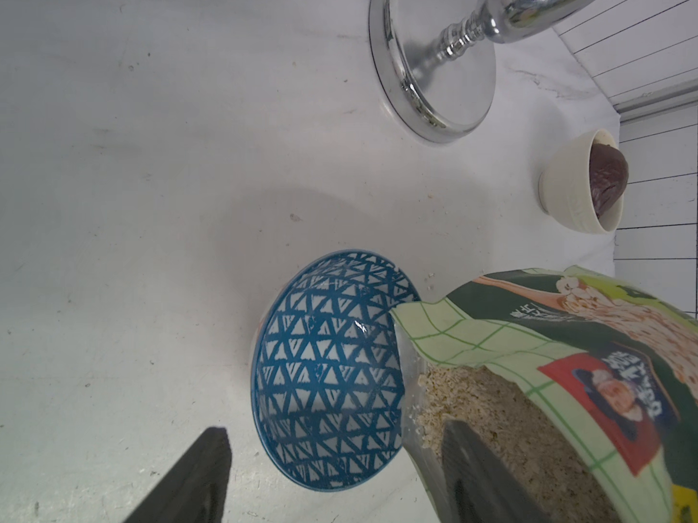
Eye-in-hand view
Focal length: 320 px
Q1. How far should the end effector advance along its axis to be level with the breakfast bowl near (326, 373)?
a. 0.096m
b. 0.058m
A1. a. 0.096m

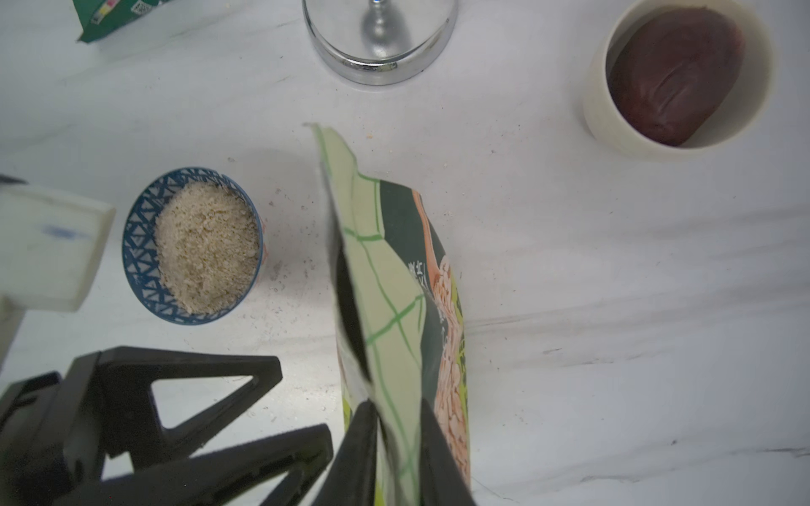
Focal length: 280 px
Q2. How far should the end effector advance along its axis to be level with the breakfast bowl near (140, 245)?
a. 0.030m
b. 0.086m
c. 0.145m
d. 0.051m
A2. c. 0.145m

